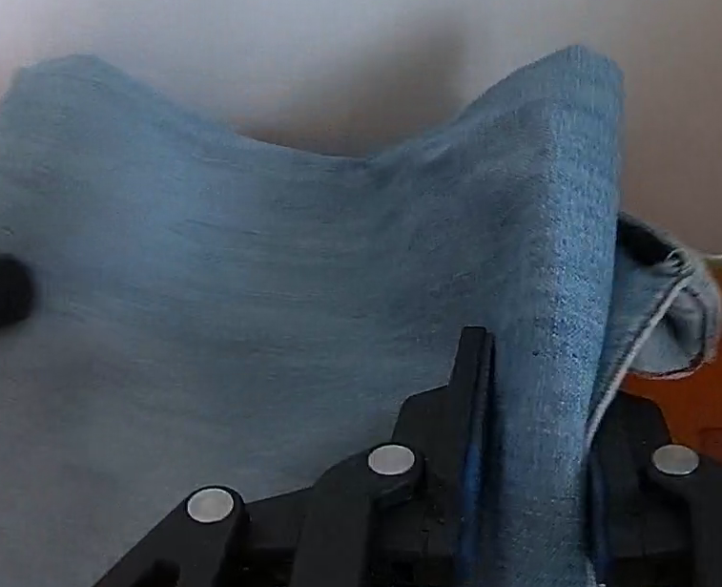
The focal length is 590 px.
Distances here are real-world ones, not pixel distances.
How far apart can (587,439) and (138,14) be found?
20.2cm

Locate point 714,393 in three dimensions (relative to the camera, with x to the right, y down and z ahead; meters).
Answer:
(0.127, 0.041, 0.188)

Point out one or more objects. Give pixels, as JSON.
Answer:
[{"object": "pants", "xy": [254, 283]}, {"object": "frayed hem", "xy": [671, 301]}]

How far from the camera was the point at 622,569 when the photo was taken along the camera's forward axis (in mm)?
65

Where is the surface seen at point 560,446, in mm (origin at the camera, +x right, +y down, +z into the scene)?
(29, 24, 85)

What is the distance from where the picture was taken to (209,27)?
0.19 m

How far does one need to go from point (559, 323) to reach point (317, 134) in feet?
0.51

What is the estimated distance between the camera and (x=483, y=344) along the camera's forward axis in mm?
104

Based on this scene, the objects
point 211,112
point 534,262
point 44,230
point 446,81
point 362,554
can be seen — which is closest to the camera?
point 362,554

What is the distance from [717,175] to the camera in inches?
7.90

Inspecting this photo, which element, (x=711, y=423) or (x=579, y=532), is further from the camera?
(x=711, y=423)

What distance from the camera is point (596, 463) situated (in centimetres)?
8.0

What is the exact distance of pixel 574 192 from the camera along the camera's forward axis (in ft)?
0.32

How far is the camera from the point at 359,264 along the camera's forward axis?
16.7 cm

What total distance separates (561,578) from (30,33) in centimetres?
25.7

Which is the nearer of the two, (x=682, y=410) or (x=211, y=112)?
(x=682, y=410)

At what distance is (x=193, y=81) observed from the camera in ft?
0.70

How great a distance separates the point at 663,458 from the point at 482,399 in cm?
3.1
